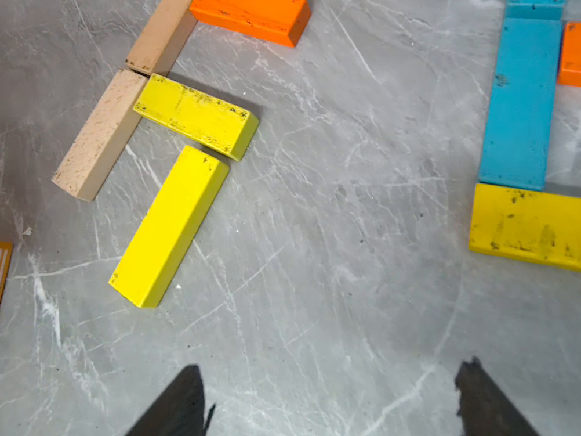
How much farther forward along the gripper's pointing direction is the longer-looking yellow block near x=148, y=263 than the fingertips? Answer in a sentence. For the fingertips to be even with the longer-looking yellow block near x=148, y=263, the arm must advance 0.119 m.
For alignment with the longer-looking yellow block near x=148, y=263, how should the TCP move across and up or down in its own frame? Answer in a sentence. Aligning the claw with the longer-looking yellow block near x=148, y=263 in the gripper's own frame takes 0.110 m left and 0.064 m down.
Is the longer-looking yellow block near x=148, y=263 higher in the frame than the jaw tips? Yes.
